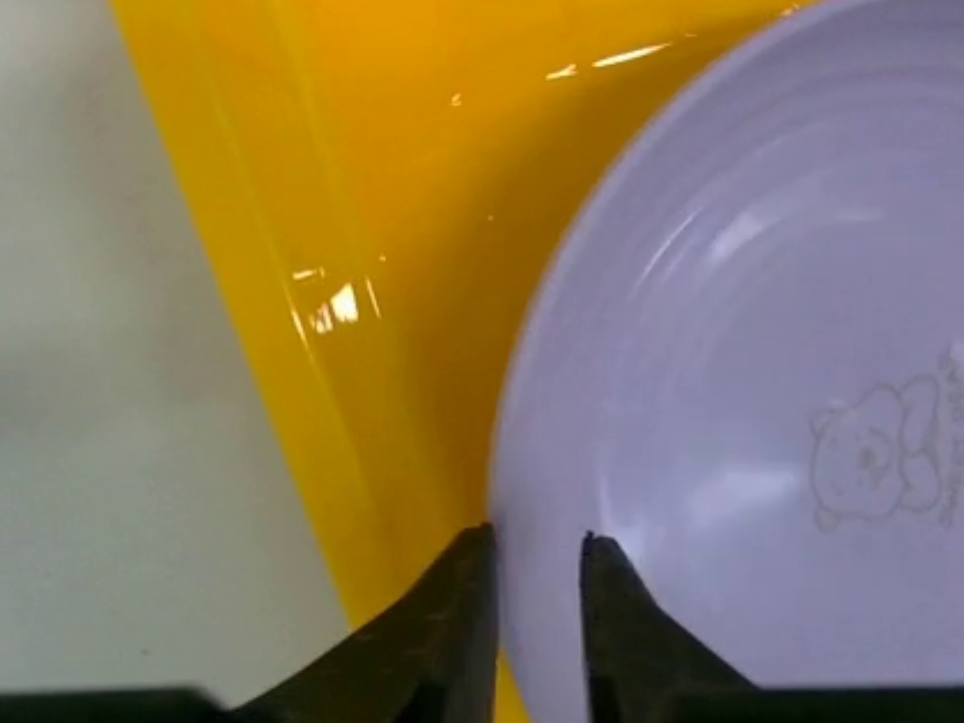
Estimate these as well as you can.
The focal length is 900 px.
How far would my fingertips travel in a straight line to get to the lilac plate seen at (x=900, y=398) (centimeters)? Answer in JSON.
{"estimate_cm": 9.6}
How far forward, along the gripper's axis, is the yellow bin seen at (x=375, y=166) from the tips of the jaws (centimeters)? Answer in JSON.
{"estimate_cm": 8.9}
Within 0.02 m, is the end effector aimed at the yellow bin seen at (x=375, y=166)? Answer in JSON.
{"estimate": false}
